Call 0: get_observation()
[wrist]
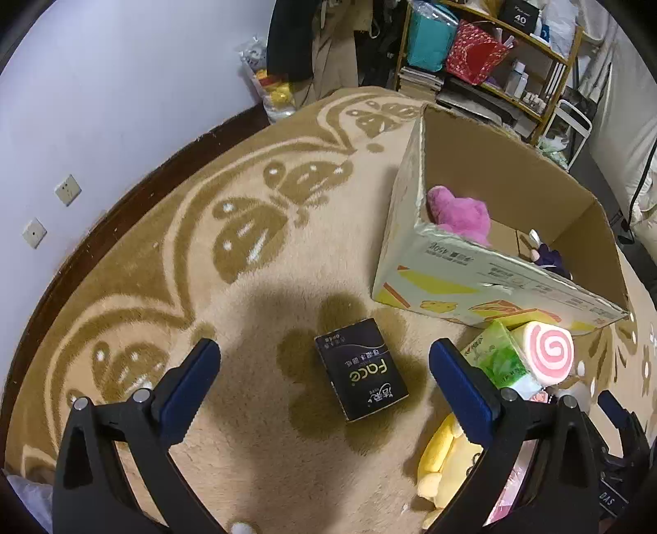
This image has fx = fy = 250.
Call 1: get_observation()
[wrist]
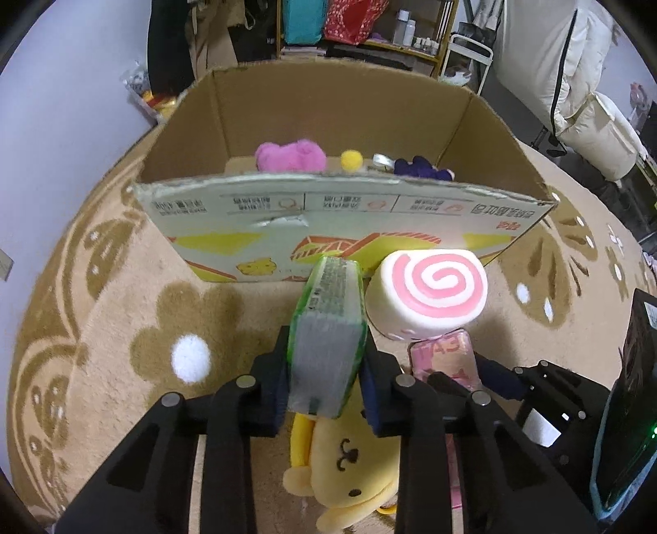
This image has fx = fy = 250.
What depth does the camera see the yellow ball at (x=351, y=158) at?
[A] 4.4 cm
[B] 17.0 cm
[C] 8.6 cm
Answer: B
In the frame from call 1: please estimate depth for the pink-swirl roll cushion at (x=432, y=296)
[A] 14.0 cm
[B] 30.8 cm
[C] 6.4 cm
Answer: A
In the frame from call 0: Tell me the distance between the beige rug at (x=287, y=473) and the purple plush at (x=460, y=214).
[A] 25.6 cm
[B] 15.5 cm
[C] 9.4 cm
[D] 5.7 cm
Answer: A
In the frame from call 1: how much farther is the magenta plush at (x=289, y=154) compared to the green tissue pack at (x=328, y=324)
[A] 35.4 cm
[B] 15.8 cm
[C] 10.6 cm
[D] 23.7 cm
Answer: C
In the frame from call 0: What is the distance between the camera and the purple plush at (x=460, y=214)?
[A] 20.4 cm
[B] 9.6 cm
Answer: A
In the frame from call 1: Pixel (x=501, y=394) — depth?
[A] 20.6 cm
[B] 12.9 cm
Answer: B
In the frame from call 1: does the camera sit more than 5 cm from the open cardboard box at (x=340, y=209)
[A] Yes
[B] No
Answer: A
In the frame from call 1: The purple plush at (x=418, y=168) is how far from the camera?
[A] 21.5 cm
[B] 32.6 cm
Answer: A
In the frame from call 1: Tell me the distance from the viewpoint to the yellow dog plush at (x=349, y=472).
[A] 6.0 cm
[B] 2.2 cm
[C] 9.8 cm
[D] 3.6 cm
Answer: C
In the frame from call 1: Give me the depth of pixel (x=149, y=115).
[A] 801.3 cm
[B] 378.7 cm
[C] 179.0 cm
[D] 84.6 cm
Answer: D
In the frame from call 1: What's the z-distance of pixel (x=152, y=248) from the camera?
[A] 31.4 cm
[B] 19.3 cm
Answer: B
